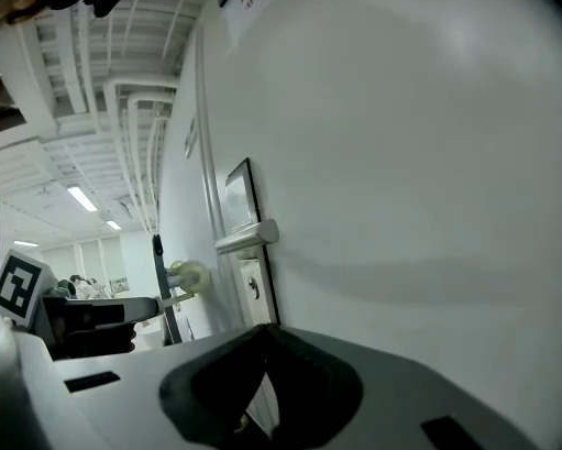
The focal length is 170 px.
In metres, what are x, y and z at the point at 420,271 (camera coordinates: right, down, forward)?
(0.104, 0.031, 0.101)

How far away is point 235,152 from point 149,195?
3173 millimetres

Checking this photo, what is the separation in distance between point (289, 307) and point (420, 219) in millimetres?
183

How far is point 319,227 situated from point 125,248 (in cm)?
633.6

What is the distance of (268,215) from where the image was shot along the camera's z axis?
0.225 meters

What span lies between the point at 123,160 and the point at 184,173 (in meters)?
1.496

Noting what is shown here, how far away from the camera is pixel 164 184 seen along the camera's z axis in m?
1.491

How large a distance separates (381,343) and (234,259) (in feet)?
0.890

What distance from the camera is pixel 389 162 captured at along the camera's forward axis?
0.113 metres

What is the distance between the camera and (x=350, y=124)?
0.429 feet

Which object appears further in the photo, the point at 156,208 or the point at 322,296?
the point at 156,208

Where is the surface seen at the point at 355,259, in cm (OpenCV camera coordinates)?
(6.7, 2.9, 14.0)

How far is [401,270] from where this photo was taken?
0.111m

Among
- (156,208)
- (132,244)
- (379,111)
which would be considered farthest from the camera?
(132,244)

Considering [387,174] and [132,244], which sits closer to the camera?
[387,174]

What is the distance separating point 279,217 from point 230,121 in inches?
8.55

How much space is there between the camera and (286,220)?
7.93 inches

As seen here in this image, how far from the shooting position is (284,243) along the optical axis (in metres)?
0.208

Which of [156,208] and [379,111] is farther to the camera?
[156,208]

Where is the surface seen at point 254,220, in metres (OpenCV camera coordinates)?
(-0.039, -0.007, 0.241)

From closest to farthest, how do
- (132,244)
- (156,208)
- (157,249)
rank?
(157,249)
(156,208)
(132,244)

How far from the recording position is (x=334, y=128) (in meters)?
0.142

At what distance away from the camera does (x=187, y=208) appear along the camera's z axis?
2.321ft
